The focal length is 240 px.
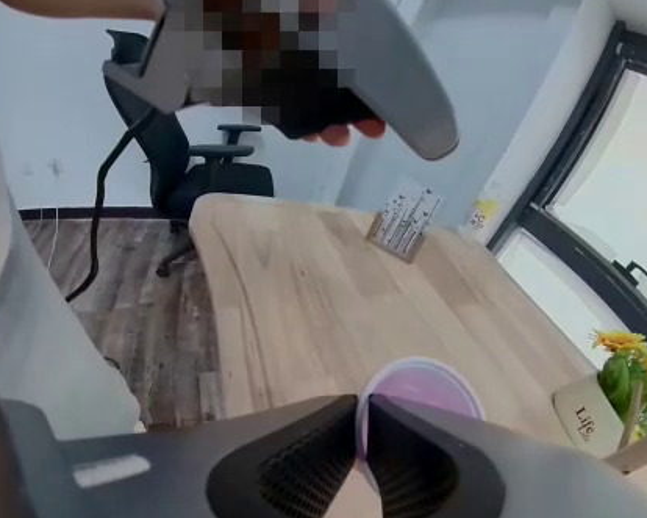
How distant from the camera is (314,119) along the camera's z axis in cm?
11.7

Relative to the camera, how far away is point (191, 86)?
9.2 centimetres

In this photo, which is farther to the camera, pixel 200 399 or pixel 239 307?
pixel 200 399

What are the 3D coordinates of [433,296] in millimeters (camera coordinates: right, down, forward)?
(180, 61, 356)

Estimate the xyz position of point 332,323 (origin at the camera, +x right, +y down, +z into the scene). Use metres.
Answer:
(0.009, 0.074, 0.265)

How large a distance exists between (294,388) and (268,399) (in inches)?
1.01

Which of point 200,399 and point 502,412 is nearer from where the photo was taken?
point 502,412

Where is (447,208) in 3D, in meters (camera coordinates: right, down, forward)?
(0.429, -0.183, 0.750)

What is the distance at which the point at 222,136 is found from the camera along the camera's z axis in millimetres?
1292

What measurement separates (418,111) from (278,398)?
22.0cm

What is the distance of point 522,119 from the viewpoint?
0.49 m

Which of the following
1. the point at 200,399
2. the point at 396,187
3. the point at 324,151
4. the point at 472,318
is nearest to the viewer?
the point at 472,318

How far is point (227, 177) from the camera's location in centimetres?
119.4

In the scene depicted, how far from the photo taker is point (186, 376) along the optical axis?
2.589ft

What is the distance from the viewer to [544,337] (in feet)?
1.12

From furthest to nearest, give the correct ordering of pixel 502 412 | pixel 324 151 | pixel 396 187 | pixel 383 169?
pixel 324 151 > pixel 383 169 > pixel 396 187 > pixel 502 412

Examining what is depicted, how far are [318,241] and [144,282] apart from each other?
1.12 meters

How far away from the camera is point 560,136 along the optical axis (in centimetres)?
53.5

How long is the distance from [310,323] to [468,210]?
2.128 feet

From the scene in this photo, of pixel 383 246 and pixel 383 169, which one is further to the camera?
pixel 383 169

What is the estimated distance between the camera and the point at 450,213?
736 millimetres

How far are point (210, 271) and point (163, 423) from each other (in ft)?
2.47

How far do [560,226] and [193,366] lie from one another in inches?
57.32
